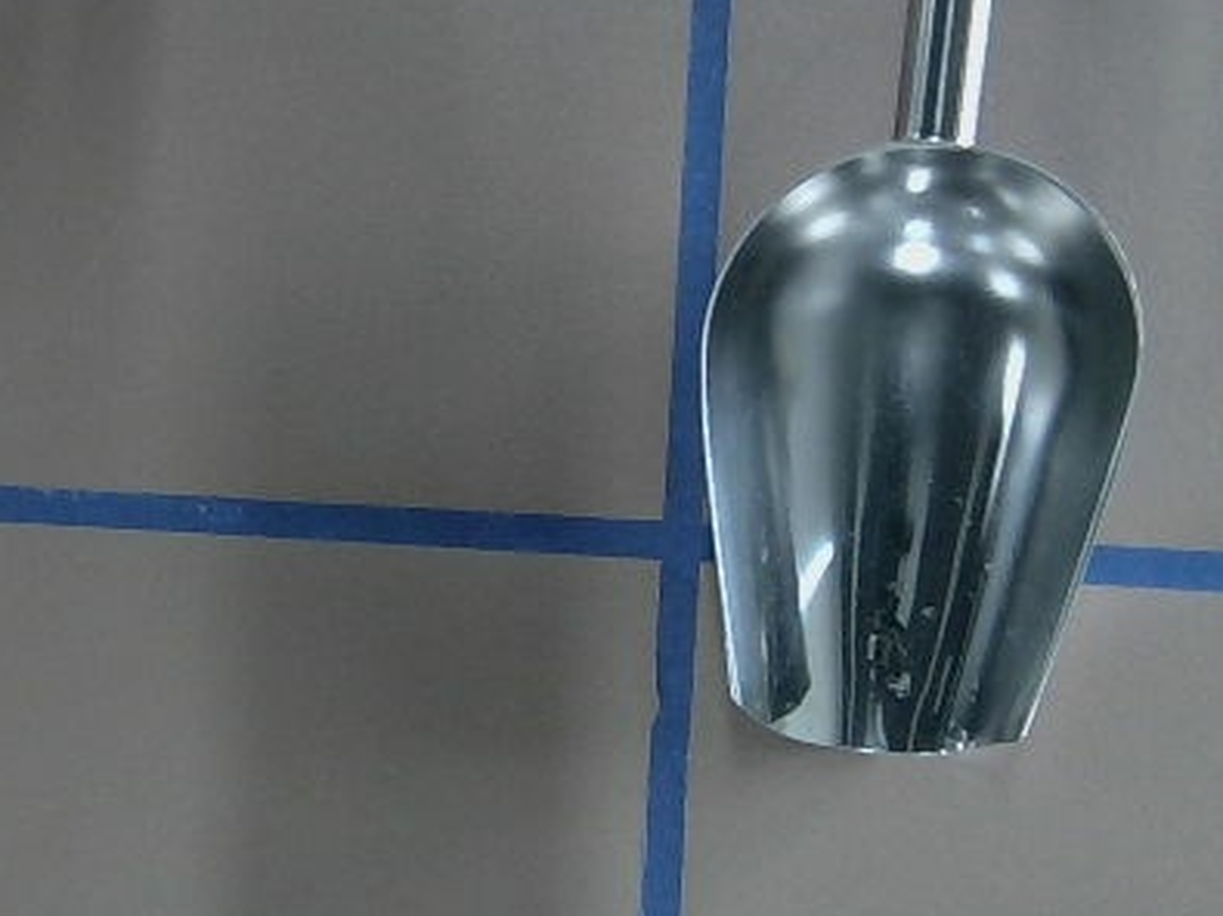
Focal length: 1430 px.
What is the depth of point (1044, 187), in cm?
31.2
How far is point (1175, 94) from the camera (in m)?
0.36
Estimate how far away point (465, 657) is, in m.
0.37
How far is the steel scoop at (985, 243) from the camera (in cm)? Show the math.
Real size ~ 7.7 cm
Edges: (787, 194), (1130, 279)
Size in pixels = sqrt((1130 - 787)**2 + (279 - 194)**2) = 353 px
Depth = focal length * real size / size in pixels = 1430 * 7.7 / 353 = 31.2 cm
